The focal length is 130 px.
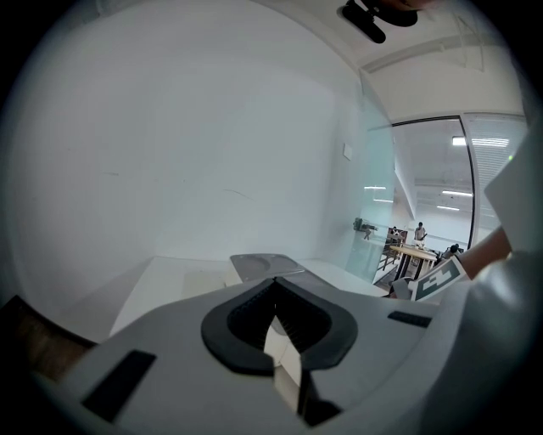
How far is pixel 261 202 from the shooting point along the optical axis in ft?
1.59

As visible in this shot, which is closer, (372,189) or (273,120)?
(273,120)

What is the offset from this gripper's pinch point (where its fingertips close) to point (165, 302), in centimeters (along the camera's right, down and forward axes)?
(-23.1, 12.6, 8.3)

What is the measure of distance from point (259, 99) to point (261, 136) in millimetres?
167

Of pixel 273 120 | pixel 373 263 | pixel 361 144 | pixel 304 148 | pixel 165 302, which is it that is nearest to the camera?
pixel 165 302

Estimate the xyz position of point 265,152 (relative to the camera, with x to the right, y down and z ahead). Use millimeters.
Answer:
(-25, -247, 462)

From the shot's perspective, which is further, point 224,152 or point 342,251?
point 342,251

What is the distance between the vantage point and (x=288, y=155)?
511 millimetres

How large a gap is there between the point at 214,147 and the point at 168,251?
0.38m

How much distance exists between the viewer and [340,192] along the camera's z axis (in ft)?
2.32

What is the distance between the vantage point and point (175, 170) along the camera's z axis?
33.3cm

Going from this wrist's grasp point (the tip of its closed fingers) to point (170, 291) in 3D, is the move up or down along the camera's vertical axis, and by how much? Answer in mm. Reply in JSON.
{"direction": "down", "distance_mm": 121}

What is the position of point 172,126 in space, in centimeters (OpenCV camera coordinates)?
(-32.0, -29.2, 29.8)

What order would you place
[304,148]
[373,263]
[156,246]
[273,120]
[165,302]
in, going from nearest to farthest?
1. [165,302]
2. [156,246]
3. [273,120]
4. [304,148]
5. [373,263]

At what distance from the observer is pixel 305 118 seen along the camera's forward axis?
0.52 m

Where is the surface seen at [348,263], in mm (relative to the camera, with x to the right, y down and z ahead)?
(532, 331, 796)

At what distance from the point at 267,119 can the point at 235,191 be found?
321mm

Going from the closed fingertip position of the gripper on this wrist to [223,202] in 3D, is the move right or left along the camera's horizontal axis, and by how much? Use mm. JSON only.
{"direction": "left", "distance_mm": 175}

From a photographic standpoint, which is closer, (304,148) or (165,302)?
(165,302)

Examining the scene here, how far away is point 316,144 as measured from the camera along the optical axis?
573mm

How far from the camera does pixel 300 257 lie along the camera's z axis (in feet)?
2.05

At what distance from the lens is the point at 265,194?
489 mm

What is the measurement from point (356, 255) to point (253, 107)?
108.5 centimetres

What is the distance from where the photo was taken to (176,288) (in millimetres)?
244

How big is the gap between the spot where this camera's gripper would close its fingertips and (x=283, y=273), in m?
0.20

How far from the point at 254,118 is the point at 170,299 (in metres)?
0.61

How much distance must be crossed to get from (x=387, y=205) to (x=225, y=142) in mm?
1407
